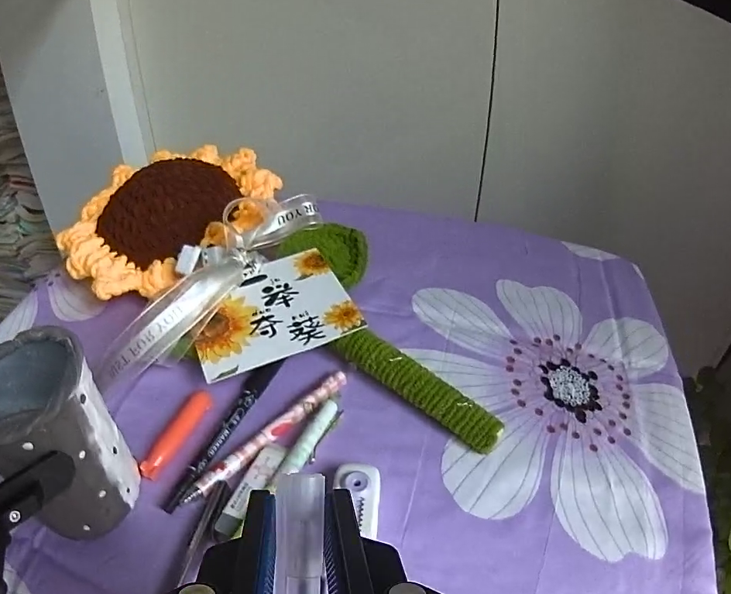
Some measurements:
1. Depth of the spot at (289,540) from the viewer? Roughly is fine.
11 cm
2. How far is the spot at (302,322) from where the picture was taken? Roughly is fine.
31 cm
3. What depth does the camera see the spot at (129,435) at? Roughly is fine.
26 cm
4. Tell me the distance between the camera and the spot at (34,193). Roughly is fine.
86 cm
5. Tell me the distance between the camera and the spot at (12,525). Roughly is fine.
13 cm
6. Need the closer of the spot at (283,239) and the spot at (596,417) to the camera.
the spot at (596,417)
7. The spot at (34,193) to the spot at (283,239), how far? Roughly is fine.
84 cm
